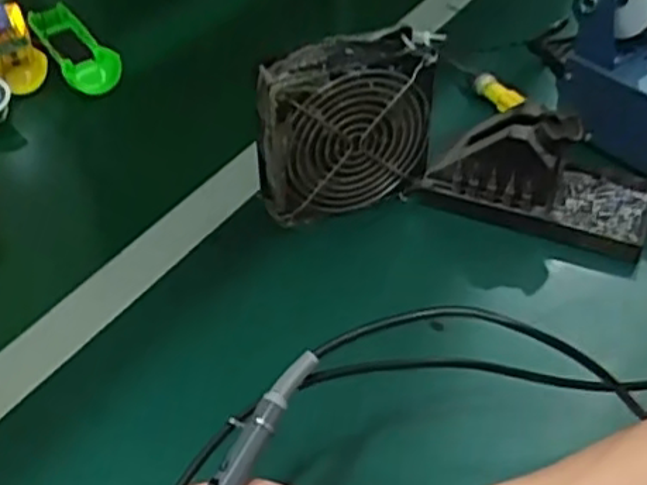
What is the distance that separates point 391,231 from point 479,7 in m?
0.308

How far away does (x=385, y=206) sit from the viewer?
1.971ft

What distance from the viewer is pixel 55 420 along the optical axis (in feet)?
1.614

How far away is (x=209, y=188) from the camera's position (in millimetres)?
589

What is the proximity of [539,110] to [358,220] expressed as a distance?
149 millimetres

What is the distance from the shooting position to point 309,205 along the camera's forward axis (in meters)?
0.582

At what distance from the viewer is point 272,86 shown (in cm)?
51.0

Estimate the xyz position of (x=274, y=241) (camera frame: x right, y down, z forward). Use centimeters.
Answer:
(-3.6, -0.1, 58.5)

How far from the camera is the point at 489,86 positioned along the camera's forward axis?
66.7cm

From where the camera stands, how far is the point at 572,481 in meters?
0.373

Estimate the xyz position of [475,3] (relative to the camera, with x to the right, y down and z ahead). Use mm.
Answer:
(146, -229, 777)

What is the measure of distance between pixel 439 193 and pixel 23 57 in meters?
0.433

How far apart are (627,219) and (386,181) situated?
169 millimetres

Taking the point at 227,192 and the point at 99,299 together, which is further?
the point at 227,192

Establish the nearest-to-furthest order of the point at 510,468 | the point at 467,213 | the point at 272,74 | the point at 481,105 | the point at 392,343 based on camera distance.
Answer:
the point at 392,343, the point at 510,468, the point at 272,74, the point at 467,213, the point at 481,105

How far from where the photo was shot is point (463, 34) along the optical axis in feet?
2.622

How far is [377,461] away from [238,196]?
0.234 meters

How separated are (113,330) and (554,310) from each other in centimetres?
28.8

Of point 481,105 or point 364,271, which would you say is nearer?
point 364,271

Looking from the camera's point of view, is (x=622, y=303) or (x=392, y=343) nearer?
(x=392, y=343)

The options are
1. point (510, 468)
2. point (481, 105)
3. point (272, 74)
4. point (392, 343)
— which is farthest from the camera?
point (481, 105)

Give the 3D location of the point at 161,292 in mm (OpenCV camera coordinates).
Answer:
(-109, 34, 543)

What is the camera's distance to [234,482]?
362 millimetres
